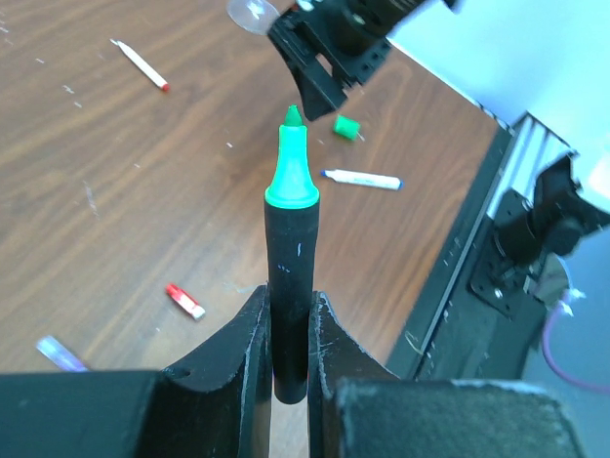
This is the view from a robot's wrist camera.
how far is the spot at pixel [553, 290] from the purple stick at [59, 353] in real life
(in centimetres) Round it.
approx. 57 cm
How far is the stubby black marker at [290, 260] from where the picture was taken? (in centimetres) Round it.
approx. 11 cm
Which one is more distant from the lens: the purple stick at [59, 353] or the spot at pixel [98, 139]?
the spot at pixel [98, 139]
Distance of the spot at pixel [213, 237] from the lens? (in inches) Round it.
approx. 16 in
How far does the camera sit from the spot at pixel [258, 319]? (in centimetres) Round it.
approx. 11 cm
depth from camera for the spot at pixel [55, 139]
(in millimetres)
approx. 395 mm
